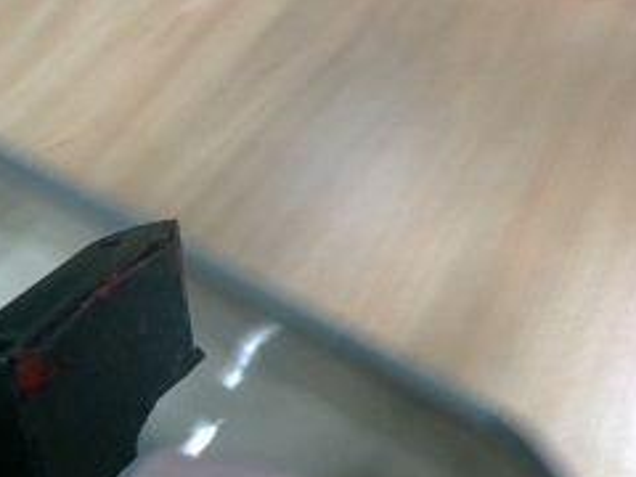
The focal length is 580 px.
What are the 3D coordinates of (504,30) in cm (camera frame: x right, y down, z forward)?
(9.7, -10.8, 28.6)

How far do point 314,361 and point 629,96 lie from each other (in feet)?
0.64

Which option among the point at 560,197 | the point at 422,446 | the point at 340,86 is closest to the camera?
the point at 422,446

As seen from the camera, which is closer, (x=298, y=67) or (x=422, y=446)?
(x=422, y=446)

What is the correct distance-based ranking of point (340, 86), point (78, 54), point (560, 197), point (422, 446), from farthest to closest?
point (78, 54) → point (340, 86) → point (560, 197) → point (422, 446)

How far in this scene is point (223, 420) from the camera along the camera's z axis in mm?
219

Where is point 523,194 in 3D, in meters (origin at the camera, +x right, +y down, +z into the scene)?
(0.091, -0.019, 0.244)

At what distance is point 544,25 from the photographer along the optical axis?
0.28 m

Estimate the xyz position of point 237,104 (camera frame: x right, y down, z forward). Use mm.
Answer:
(-38, -65, 286)

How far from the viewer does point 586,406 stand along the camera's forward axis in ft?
0.67

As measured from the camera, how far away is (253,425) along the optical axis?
21.7cm

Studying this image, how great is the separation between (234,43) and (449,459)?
0.736 feet

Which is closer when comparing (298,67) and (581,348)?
(581,348)

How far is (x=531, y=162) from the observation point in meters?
0.25

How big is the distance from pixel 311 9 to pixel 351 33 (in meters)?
0.03

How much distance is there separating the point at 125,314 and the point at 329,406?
150mm

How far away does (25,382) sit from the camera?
0.06 metres

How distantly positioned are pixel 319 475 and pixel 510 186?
14.2 centimetres

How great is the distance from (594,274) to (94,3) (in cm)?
29.2

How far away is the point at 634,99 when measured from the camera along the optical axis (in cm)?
25.8

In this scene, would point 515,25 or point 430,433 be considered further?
point 515,25

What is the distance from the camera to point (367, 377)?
0.22m

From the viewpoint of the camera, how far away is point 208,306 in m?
0.24
